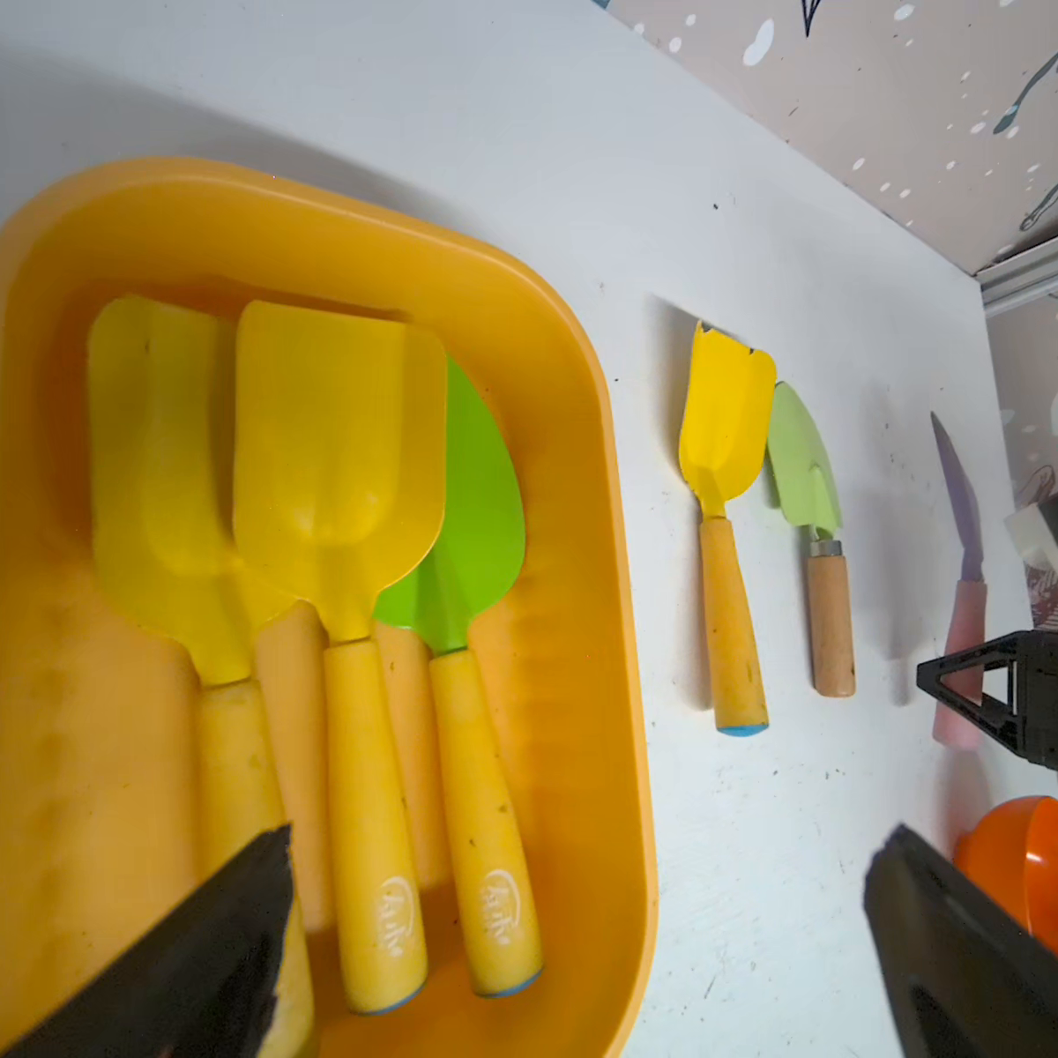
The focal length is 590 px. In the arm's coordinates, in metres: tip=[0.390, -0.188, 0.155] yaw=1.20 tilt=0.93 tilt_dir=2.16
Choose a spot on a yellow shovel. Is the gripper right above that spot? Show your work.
Yellow shovel: pixel (342, 380)
Where the gripper would land: (358, 769)
Gap right in the image ~ -0.019 m
Gap up in the image ~ 0.114 m
Image right, in the arm's axes = (cos(yaw), sin(yaw)) = (cos(1.20), sin(1.20)) = (0.362, 0.932)
Image up, in the arm's axes = (-sin(yaw), cos(yaw)) = (-0.932, 0.362)
Move = gap right * image right + gap up * image up = -0.019 * (0.362, 0.932) + 0.114 * (-0.932, 0.362) = (-0.113, 0.024) m
Target = tip + move = (0.390, -0.188) + (-0.113, 0.024) = (0.277, -0.164) m
Length of the move = sqrt((-0.113)**2 + 0.024**2) = 0.116 m
Lined up (within 0.02 m)? 0.116 >= 0.02, so no
